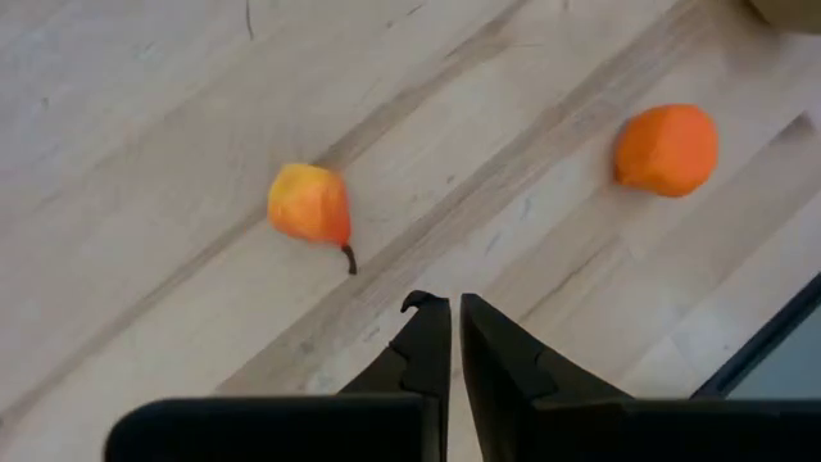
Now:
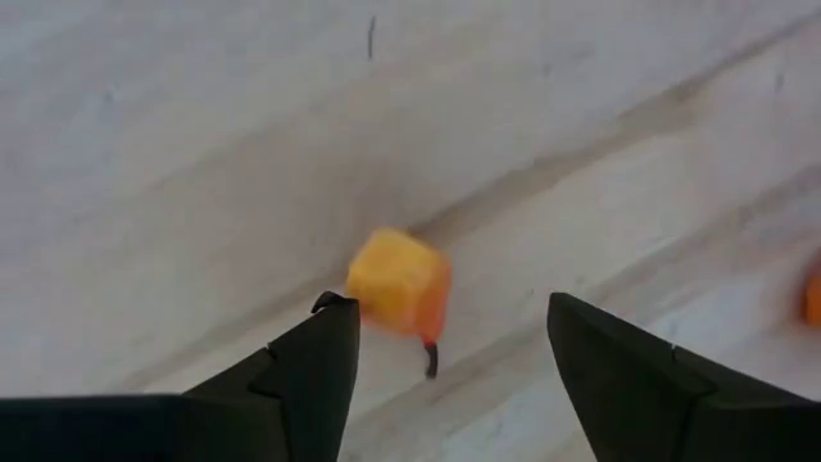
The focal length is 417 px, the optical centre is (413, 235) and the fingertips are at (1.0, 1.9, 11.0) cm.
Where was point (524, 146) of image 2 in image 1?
[384, 86]
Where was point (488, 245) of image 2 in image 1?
[374, 164]
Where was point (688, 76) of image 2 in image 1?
[495, 14]
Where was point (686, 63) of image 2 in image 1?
[492, 5]
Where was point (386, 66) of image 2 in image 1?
[266, 42]
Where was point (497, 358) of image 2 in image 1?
[401, 251]
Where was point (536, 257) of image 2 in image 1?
[413, 168]
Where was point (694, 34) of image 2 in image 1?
out of view
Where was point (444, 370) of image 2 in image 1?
[362, 267]
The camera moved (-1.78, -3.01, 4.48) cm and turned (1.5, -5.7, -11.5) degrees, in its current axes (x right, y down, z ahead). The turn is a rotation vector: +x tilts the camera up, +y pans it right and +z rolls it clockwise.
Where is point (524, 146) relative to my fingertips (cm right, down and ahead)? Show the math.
In image 1: (384, 86)
Lens distortion: small
With the camera's turn undone = (384, 86) rotated by (-1.5, 5.7, 11.5) degrees = (454, 99)
Shift in x = 454 - 524 = -70 px
Pixels from centre = 454 - 413 = 41 px
Depth = (focal length * move right - pixels from centre * move ahead) / shift = (417 * (-1.78) - 41 * 4.48) / (-70) = (-742.26 - 183.68) / (-70) = -925.94 / (-70) = 13.2 cm
Right of the camera = (x - centre x) * depth / focal length = (524 - 413) * 13.2 / 417 = 3.5 cm
Down from the camera = (y - centre y) * depth / focal length = (146 - 235) * 13.2 / 417 = -2.8 cm
Offset = (right, down, depth) - fingertips = (3.5, -2.8, 13.2) - (1.0, 1.9, 11.0) = (2.5, -4.7, 2.2) cm
Between the fingers? no
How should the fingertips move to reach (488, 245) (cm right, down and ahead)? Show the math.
In image 1: (374, 164)
Lens distortion: small
With the camera's turn undone = (374, 164) rotated by (-1.5, 5.7, 11.5) degrees = (429, 173)
Shift in y = 173 - 245 = -72 px
Pixels from centre = 173 - 235 = -62 px
Depth = (focal length * move down - pixels from centre * move ahead) / shift = (417 * (-3.01) - (-62) * 4.48) / (-72) = (-1255.17 - (-277.76)) / (-72) = -977.41 / (-72) = 13.6 cm
Right of the camera = (x - centre x) * depth / focal length = (488 - 413) * 13.6 / 417 = 2.4 cm
Down from the camera = (y - centre y) * depth / focal length = (245 - 235) * 13.6 / 417 = 0.3 cm
Offset = (right, down, depth) - fingertips = (2.4, 0.3, 13.6) - (1.0, 1.9, 11.0) = (1.4, -1.6, 2.6) cm
Between the fingers? no
